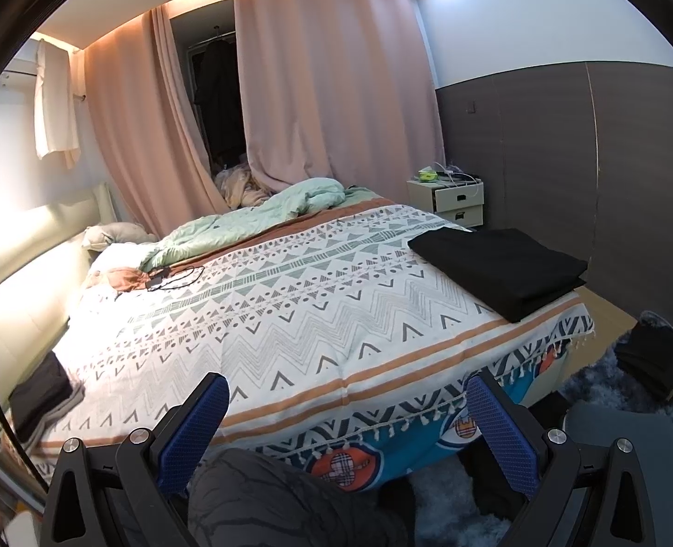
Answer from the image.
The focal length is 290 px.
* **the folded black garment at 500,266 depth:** 493mm.
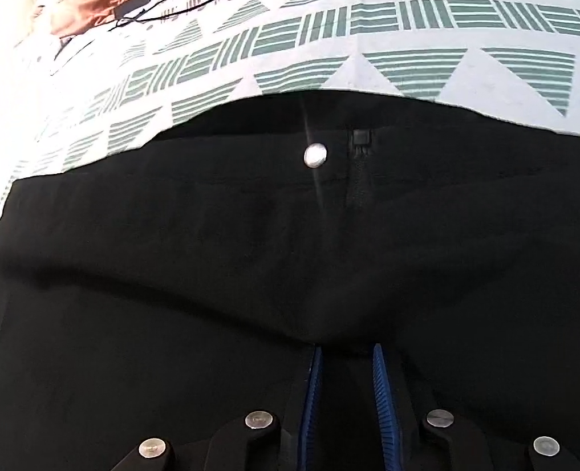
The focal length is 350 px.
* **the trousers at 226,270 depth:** 134mm.
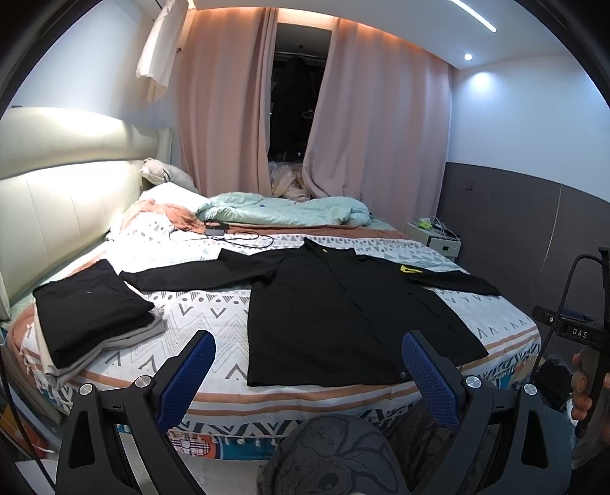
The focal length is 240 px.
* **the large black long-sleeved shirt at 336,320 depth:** 530mm.
